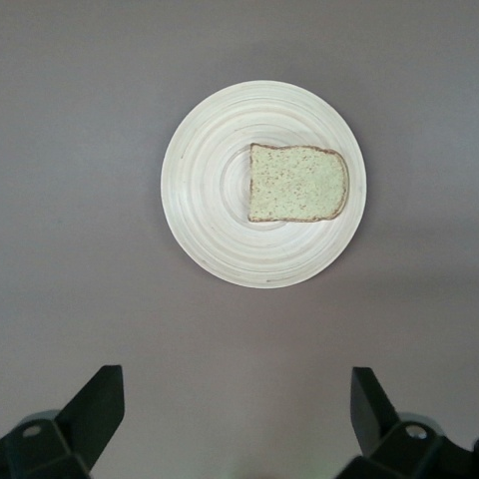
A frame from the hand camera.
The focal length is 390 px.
The in-plane displacement between the gripper axis and the bread amounts to 66 millimetres to the right and 114 millimetres up.
The remaining forward travel before the fingers are even with the bread is 416 millimetres.
